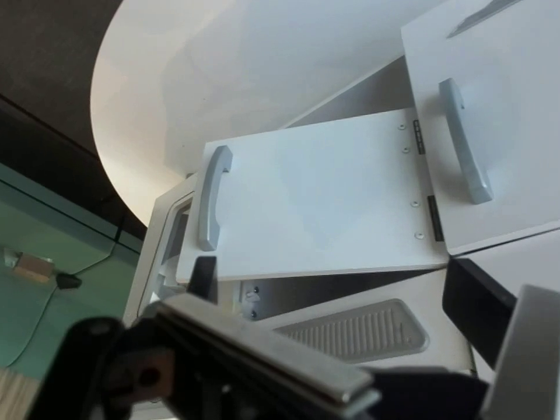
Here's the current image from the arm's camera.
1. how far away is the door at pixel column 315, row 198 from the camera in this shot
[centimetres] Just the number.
41.7
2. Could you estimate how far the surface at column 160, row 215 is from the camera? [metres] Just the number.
0.729
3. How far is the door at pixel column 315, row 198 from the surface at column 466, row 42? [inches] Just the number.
8.6
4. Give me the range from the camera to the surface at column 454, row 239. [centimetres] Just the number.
33.7
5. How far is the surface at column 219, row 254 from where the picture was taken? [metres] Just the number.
0.410
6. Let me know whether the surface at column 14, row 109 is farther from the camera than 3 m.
No.
